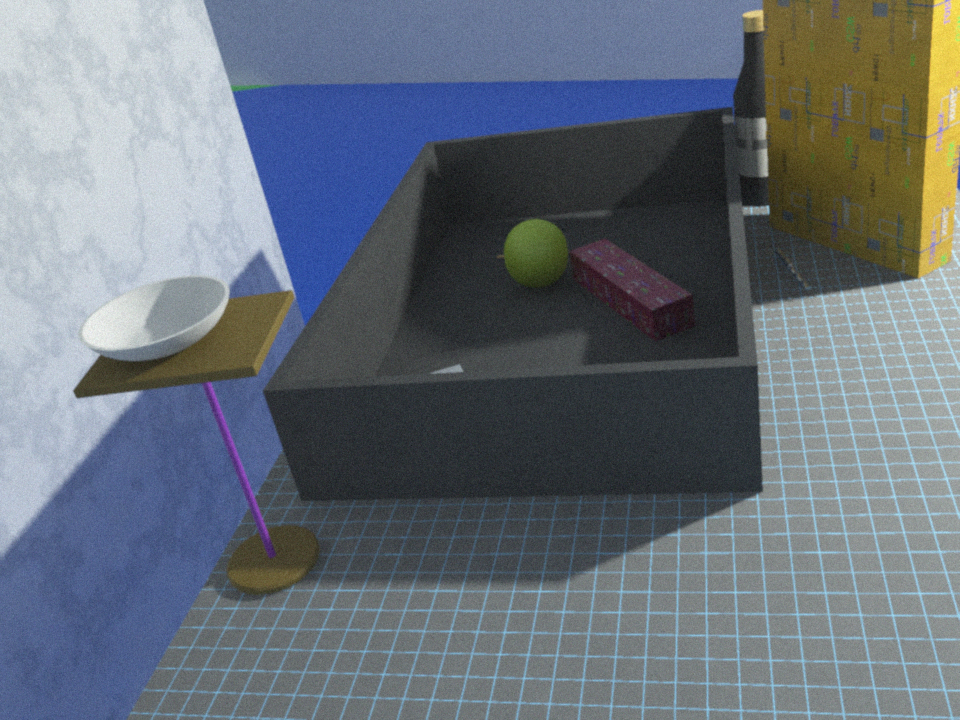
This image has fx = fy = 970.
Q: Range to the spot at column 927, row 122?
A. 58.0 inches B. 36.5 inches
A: B. 36.5 inches
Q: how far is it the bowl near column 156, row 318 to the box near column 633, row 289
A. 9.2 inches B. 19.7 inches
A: B. 19.7 inches
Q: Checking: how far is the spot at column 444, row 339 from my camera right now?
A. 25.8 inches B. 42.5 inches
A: B. 42.5 inches
